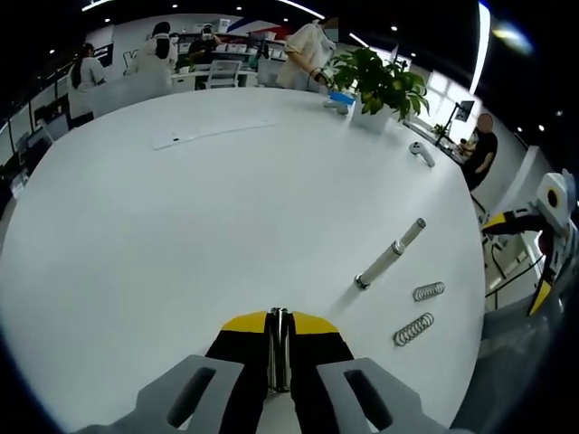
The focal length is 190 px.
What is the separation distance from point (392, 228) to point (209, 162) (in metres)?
0.274

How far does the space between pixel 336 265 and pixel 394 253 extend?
6.4 cm

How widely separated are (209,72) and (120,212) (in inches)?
117.25

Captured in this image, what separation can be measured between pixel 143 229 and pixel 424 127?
229.27 inches

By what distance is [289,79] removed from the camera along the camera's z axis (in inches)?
43.97

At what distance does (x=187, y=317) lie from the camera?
0.379ft

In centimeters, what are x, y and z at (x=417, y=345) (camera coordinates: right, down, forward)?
(12.9, 11.7, 12.4)

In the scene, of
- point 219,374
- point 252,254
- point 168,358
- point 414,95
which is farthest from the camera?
point 414,95

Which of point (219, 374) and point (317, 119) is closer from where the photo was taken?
point (219, 374)

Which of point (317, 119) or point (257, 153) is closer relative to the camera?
point (257, 153)

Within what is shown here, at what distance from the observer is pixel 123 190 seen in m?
0.182

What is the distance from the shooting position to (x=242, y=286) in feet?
0.472

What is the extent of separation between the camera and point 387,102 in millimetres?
501

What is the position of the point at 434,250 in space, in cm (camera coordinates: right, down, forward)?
(22.8, 3.8, 22.4)

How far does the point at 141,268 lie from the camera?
129 millimetres

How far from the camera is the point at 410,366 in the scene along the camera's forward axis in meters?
0.109

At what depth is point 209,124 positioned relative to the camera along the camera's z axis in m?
0.355
